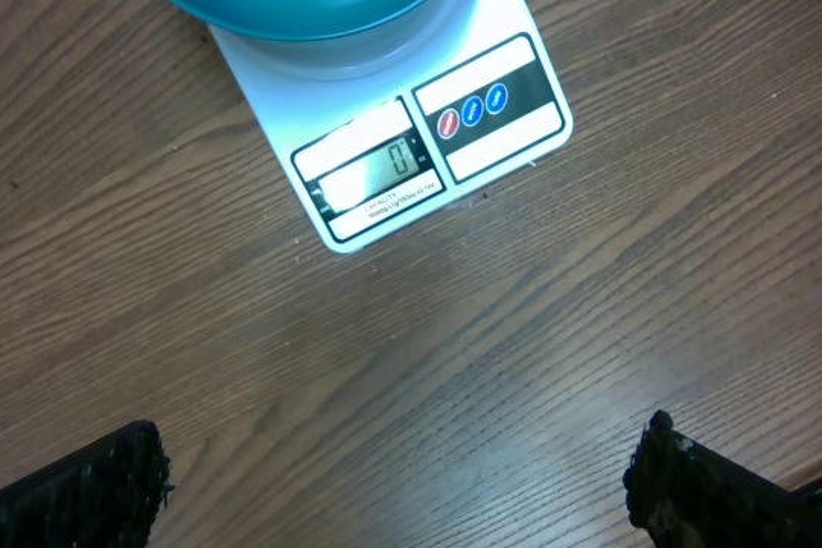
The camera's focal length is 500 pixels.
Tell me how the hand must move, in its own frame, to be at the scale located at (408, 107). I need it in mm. 1 millimeter right; 37 millimeters up; 204 millimeters forward
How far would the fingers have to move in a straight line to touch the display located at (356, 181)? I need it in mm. about 195 millimeters
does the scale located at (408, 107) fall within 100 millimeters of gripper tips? no
